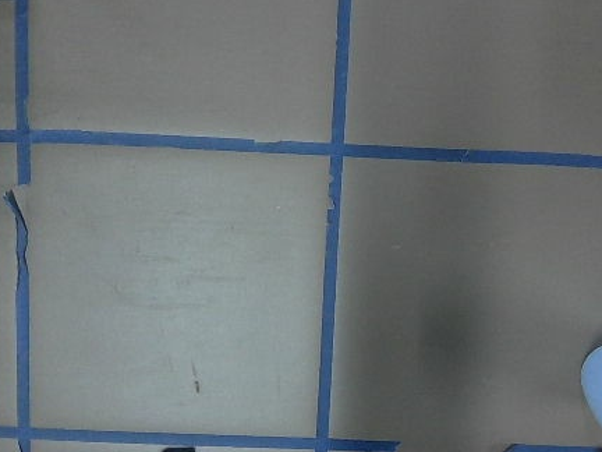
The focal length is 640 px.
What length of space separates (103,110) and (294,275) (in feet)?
0.638

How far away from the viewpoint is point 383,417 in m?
0.525

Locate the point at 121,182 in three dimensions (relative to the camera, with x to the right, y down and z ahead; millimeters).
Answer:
(-139, -34, 512)

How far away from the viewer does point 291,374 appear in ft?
1.720

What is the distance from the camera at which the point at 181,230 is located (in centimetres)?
51.4

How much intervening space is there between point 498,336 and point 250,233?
0.217m

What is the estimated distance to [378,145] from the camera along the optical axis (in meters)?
0.501

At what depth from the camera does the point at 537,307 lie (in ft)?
1.673

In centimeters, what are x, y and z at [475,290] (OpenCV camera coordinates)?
(14.0, 5.2, 51.0)

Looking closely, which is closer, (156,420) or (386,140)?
(386,140)

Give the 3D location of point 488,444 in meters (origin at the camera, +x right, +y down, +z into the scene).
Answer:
(0.155, 0.181, 0.524)

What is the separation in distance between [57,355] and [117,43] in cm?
25.0

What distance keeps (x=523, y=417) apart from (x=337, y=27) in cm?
34.7

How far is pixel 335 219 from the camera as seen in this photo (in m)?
0.509

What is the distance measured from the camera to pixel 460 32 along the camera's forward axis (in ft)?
1.601

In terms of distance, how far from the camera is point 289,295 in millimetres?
517

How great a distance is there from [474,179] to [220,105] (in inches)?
8.10

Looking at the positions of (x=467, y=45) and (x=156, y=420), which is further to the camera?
(x=156, y=420)

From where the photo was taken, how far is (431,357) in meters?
0.518

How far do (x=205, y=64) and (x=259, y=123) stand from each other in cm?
6.0
